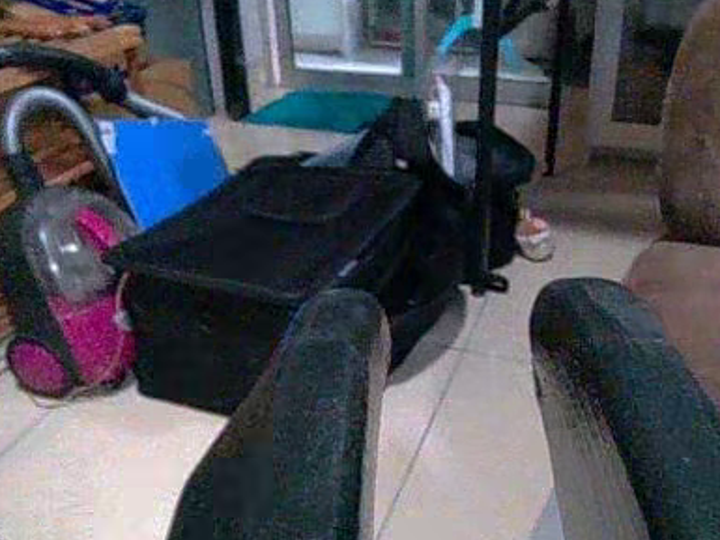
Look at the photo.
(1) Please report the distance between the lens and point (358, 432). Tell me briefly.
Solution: The depth is 6.9 cm.
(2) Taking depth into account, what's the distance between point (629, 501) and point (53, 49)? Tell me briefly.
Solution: About 128.0 cm.
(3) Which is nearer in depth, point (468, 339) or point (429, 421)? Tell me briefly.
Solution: Looks like point (429, 421).
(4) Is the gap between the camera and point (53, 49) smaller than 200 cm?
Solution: Yes.
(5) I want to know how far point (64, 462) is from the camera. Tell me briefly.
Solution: Roughly 109.3 cm.
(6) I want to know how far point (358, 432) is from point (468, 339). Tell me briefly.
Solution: Estimated: 123.5 cm.
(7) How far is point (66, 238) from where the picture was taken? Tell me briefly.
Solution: It's about 112.7 cm away.
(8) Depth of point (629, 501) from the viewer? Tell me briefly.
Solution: It's roughly 6.4 cm from the lens.
